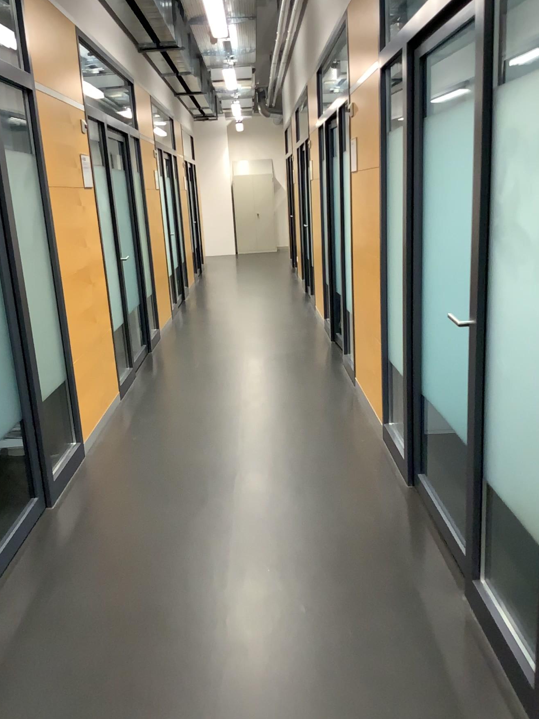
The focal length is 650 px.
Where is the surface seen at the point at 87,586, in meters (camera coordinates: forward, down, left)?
(2.58, 0.90, 0.72)

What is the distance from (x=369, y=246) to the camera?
13.0 feet

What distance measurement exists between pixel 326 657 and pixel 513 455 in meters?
0.89

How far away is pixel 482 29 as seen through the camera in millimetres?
1879

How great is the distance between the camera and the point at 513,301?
73.9 inches

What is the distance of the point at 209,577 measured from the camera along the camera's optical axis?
260 centimetres

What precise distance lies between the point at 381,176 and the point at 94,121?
211cm

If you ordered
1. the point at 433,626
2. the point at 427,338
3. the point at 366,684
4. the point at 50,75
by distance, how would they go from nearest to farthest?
the point at 366,684, the point at 433,626, the point at 427,338, the point at 50,75

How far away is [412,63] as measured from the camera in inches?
110

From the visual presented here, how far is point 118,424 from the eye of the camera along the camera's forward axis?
432 cm

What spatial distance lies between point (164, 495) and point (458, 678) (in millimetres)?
1750

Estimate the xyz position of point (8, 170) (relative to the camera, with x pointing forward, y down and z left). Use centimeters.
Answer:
(304, -90, 124)

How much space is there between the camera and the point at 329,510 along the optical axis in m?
3.09

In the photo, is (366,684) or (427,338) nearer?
(366,684)

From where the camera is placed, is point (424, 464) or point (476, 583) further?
point (424, 464)

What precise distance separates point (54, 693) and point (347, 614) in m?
1.01

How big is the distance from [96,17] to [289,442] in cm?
340

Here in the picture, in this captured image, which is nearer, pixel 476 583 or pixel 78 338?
pixel 476 583

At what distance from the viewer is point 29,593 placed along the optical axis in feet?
8.33

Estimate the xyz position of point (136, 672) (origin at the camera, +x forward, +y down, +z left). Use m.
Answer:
(2.10, 1.01, 0.43)

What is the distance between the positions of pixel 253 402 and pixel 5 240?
2304 mm

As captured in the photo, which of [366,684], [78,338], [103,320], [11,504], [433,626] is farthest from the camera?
[103,320]

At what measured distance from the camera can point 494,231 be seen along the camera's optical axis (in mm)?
1893
